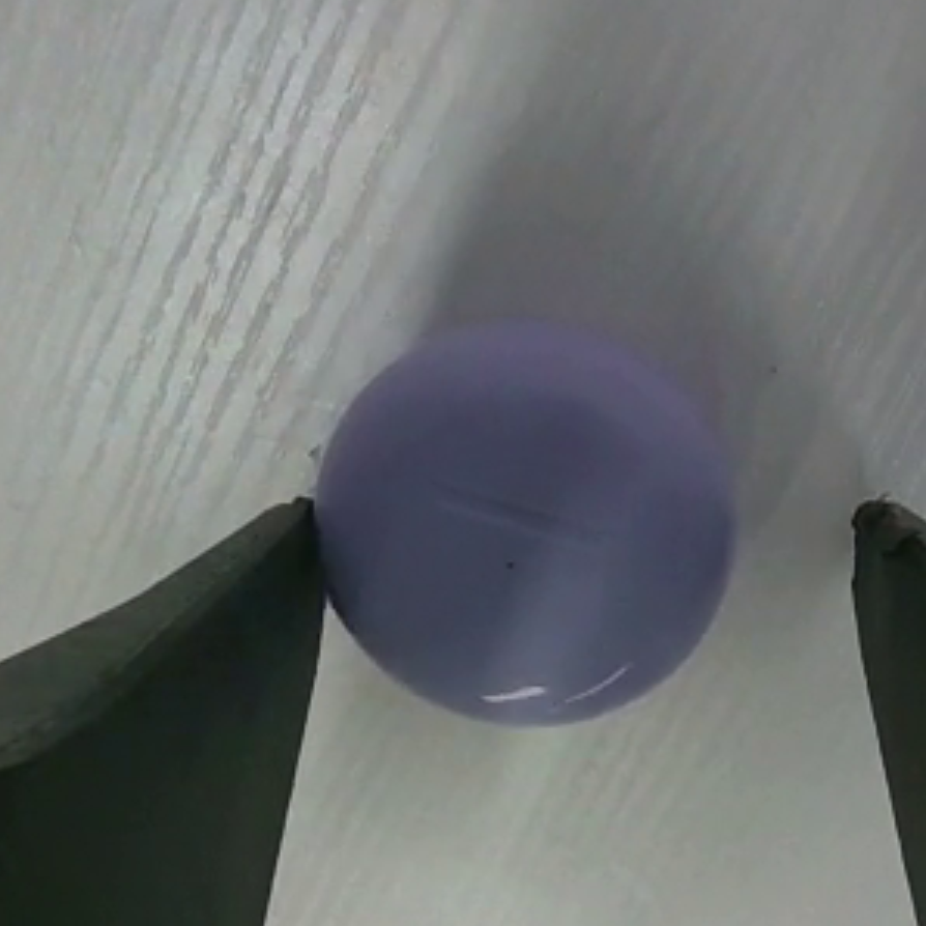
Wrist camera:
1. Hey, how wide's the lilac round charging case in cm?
4.7
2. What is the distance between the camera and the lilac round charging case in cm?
13.5
